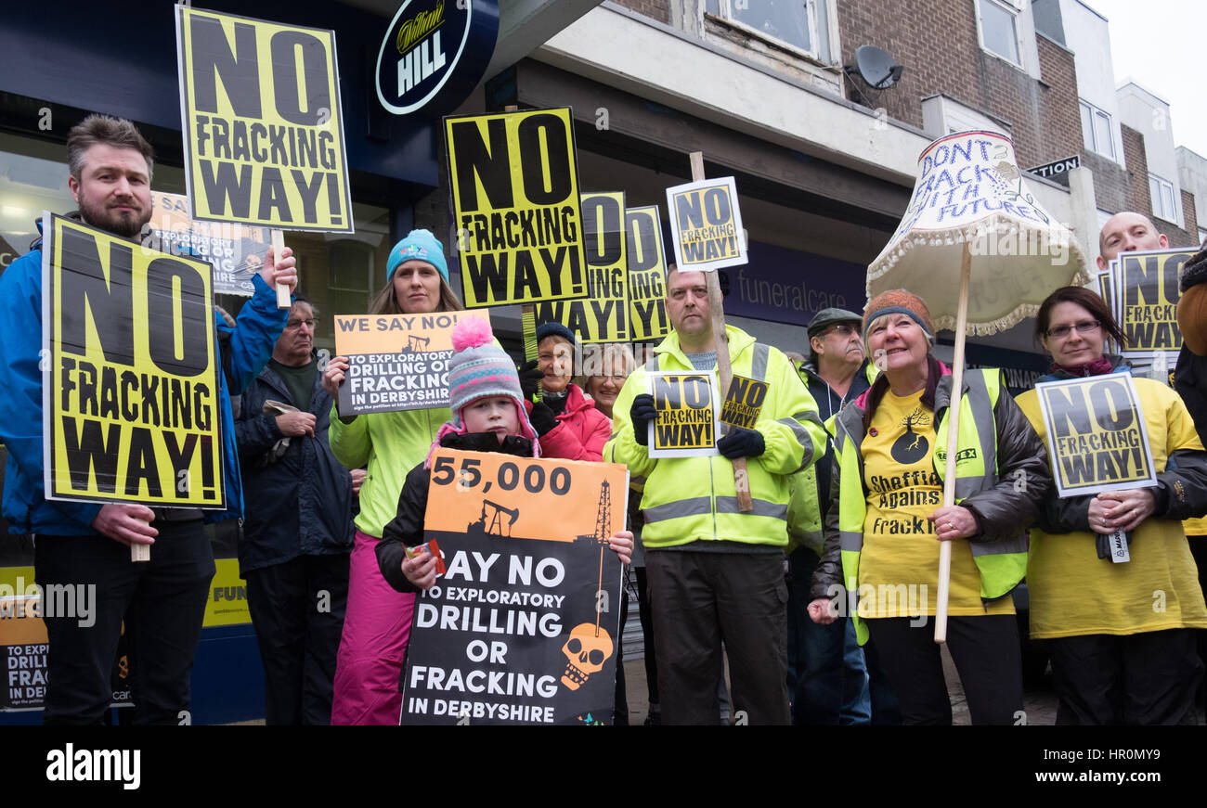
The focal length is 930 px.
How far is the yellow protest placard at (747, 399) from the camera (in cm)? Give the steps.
Opposite edges: (751, 378), (736, 426)
Physical size ≈ 19.9 cm
Apparent size = sqrt((751 - 736)^2 + (426 - 378)^2) = 50 px
Distance = focal length * physical size / apparent size = 930 * 19.9 / 50 = 370.1 cm
